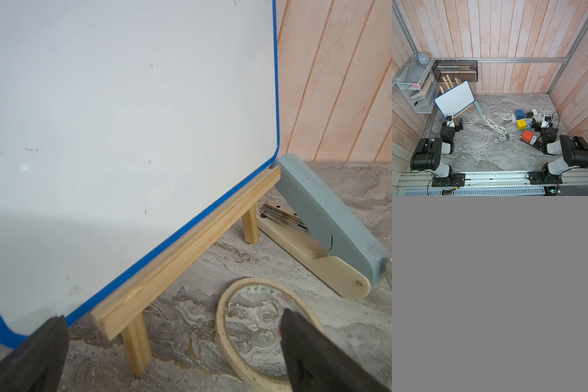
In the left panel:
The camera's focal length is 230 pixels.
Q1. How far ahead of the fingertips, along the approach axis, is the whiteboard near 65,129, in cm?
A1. 4.8cm

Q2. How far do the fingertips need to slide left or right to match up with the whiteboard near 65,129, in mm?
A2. left: 52mm

